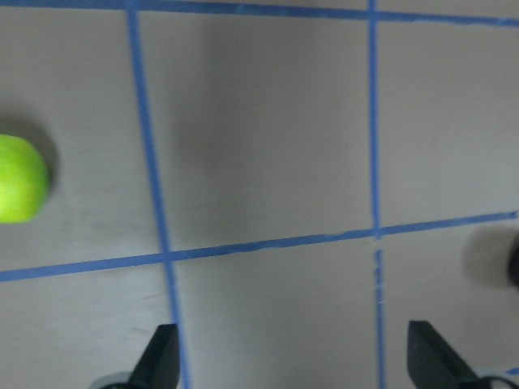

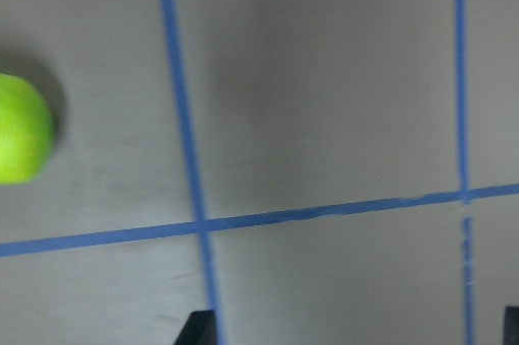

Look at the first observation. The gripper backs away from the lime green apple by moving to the right.
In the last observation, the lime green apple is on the left.
